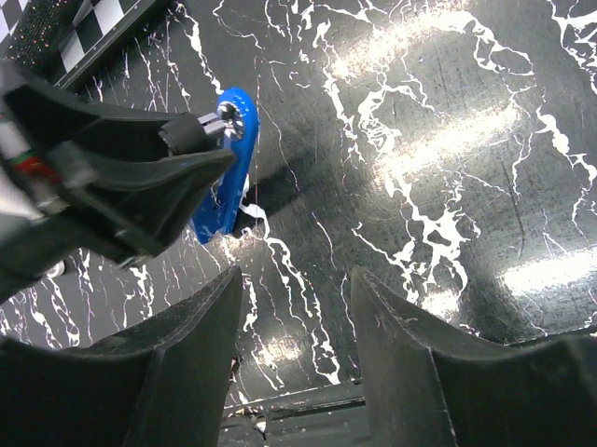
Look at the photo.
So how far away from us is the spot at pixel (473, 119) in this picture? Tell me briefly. From the viewpoint of this photo, the spot at pixel (473, 119) is 0.262 m away.
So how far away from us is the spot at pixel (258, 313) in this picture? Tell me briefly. From the viewpoint of this photo, the spot at pixel (258, 313) is 0.353 m away.
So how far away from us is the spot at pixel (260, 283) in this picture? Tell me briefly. From the viewpoint of this photo, the spot at pixel (260, 283) is 0.350 m away.
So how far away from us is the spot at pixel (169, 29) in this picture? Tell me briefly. From the viewpoint of this photo, the spot at pixel (169, 29) is 0.377 m away.
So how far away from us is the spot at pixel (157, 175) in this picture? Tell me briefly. From the viewpoint of this photo, the spot at pixel (157, 175) is 0.197 m away.
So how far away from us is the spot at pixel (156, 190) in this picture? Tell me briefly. From the viewpoint of this photo, the spot at pixel (156, 190) is 0.205 m away.
